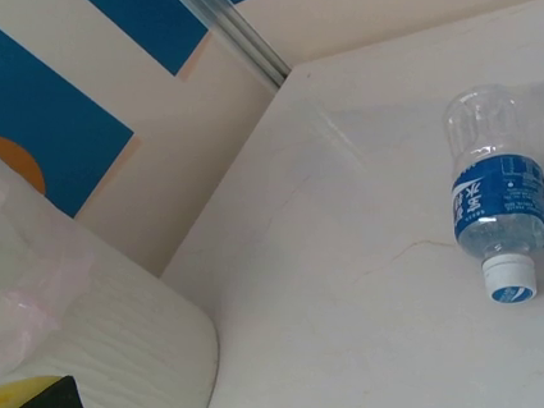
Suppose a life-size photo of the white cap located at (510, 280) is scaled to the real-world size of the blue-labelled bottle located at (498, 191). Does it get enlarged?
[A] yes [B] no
[A]

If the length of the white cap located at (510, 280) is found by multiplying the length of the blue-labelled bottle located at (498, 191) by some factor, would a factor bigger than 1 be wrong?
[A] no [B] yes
[B]

